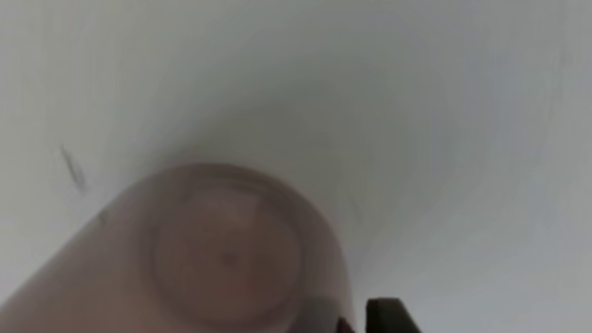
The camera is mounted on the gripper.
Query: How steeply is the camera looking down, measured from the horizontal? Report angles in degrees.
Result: About 72°
